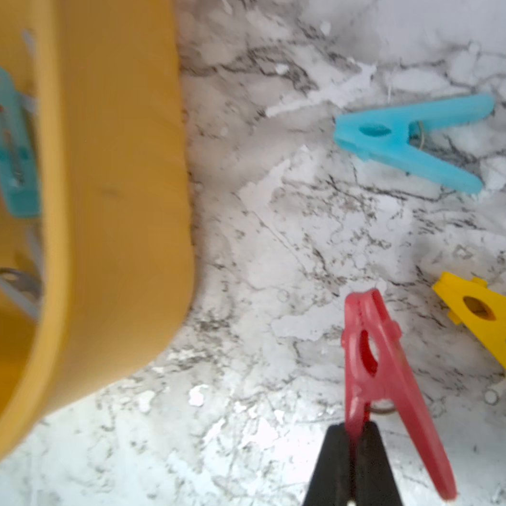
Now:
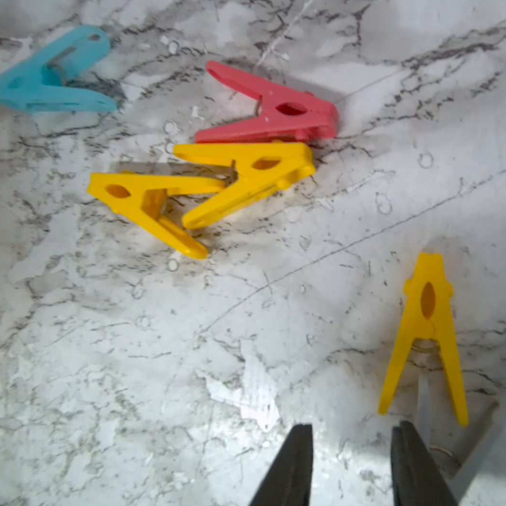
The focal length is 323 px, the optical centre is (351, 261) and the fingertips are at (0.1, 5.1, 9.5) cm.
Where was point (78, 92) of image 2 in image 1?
[445, 167]
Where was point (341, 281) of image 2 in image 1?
out of view
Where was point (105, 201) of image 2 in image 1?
[457, 309]
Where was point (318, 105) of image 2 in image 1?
out of view
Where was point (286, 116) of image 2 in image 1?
out of view
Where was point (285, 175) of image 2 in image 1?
out of view
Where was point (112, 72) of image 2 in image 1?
[474, 146]
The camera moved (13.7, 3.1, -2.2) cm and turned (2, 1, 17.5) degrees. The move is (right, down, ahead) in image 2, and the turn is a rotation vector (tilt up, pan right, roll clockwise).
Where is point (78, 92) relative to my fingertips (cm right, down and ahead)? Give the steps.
Match in image 1: (445, 167)
Lens distortion: small
Without the rotation = (445, 167) rotated by (-2, -1, -17.5) degrees = (408, 157)
Parallax in x = 408 - 78 = 330 px
Pixels from centre = 408 - 351 = 57 px
Depth = (focal length * move right - pixels from centre * move ahead) / parallax = (323 * 13.7 - 57 * (-2.2)) / 330 = (4425.1 - (-125.4)) / 330 = 4550.5 / 330 = 13.8 cm
Right of the camera ~ -11.7 cm
Down from the camera ~ -6.8 cm
Offset = (right, down, depth) - fingertips = (-11.7, -6.8, 13.8) - (0.1, 5.1, 9.5) = (-11.8, -11.9, 4.3) cm
Between the fingers? no
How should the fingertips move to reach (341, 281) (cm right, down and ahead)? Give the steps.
Match in image 1: out of view, so can't triangulate
Depth by eye ~ 12.5 cm
Right of the camera = (x - centre x) * depth / focal length = (341 - 351) * 12.5 / 323 = -0.4 cm
Down from the camera = (y - centre y) * depth / focal length = (281 - 261) * 12.5 / 323 = 0.8 cm
Offset = (right, down, depth) - fingertips = (-0.4, 0.8, 12.5) - (0.1, 5.1, 9.5) = (-0.5, -4.3, 3.0) cm
Between the fingers? no
